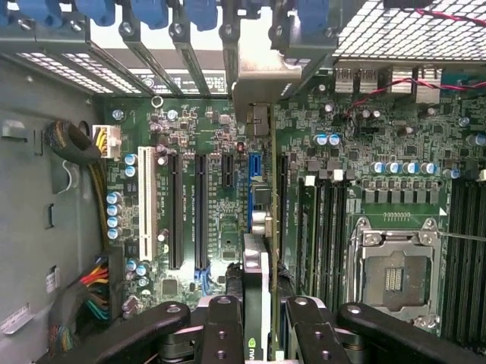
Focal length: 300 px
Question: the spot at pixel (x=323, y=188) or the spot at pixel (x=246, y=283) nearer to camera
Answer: The spot at pixel (x=246, y=283)

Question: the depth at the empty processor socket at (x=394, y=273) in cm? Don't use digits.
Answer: Twenty-four centimetres

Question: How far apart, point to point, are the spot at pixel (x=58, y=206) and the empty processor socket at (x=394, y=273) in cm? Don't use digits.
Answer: Twenty-five centimetres

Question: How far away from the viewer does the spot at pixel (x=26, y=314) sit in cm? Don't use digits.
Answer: Sixteen centimetres

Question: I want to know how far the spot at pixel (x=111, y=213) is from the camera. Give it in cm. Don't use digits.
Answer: Twenty-three centimetres

